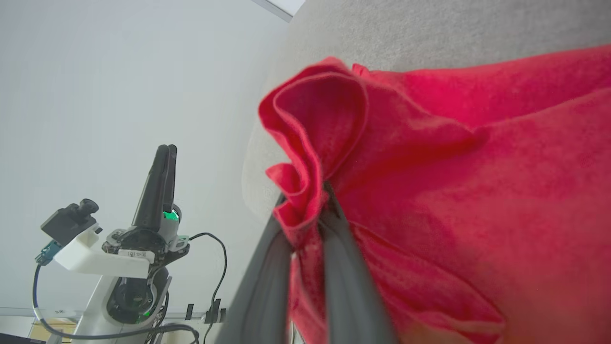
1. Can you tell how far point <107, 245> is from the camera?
approx. 0.220 meters
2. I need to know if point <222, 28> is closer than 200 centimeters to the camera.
yes
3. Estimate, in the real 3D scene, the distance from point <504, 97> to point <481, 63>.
approx. 0.032 meters
